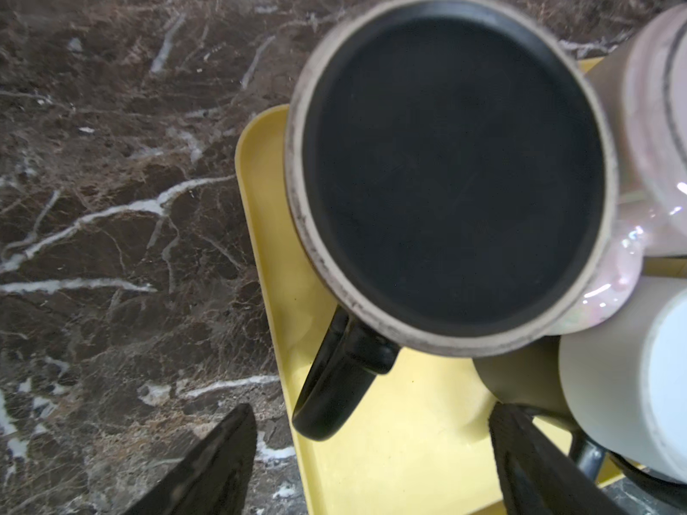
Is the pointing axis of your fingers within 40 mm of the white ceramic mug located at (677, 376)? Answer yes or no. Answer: No.
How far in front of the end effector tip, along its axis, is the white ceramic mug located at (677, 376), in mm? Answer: 9 mm.
